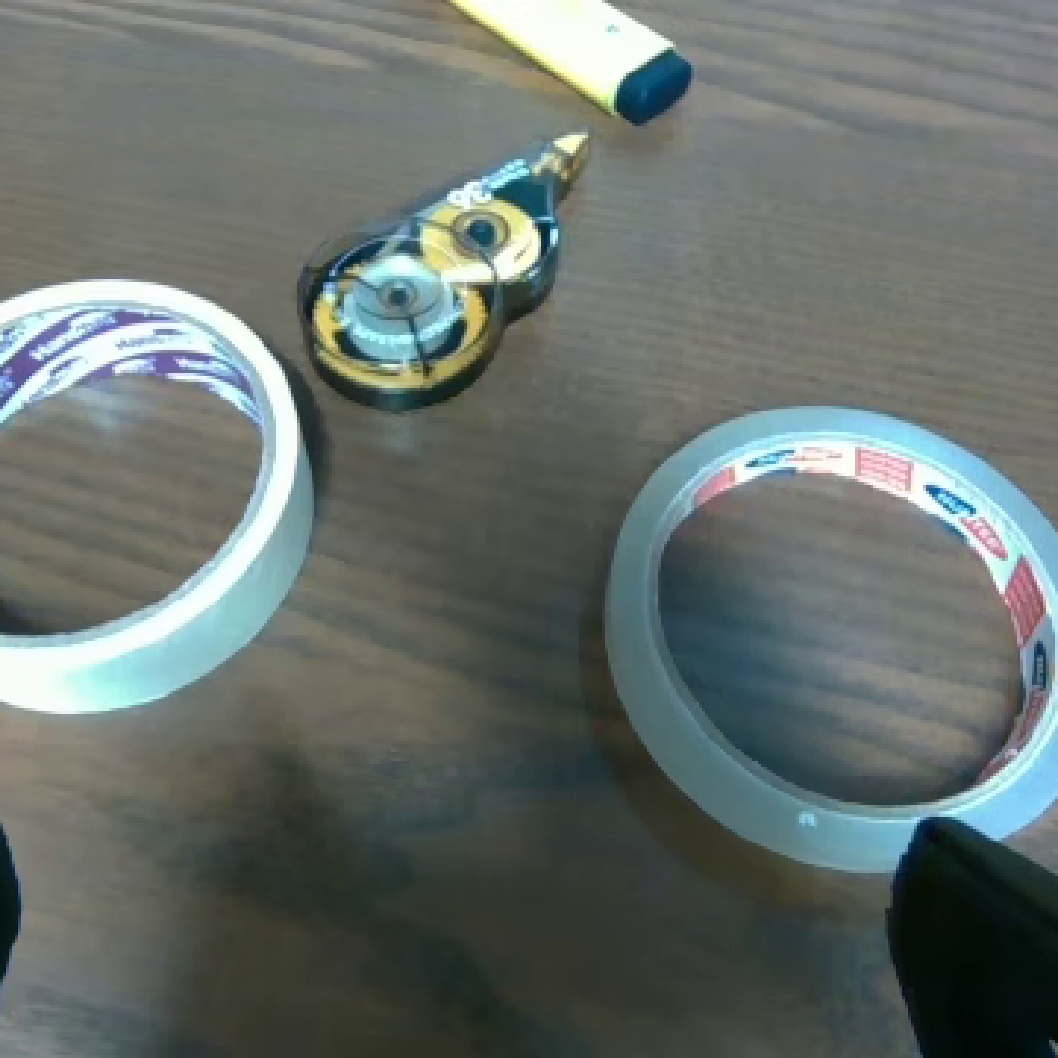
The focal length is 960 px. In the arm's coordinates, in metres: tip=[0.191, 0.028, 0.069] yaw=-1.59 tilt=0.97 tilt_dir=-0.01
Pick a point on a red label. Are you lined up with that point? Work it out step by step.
Red label: at (856, 636)
Where the gripper would land if lowered straight down: (440, 952)
Gap right in the picture ≈ 0.083 m
Gap up in the picture ≈ 0.060 m
Picture right, in the arm's axes = (cos(yaw), sin(yaw)) = (cos(-1.59), sin(-1.59)) = (-0.019, -1.000)
Picture up, in the arm's axes = (-sin(yaw), cos(yaw)) = (1.000, -0.019)
Move = gap right · picture right + gap up · picture up = 0.083 · (-0.019, -1.000) + 0.060 · (1.000, -0.019) = (0.058, -0.084) m
Goal = tip + move = (0.191, 0.028) + (0.058, -0.084) = (0.249, -0.056) m
Length of the move = √(0.058² + (-0.084)²) = 0.102 m
Lined up (within 0.02 m)? 0.102 ≥ 0.02, so no
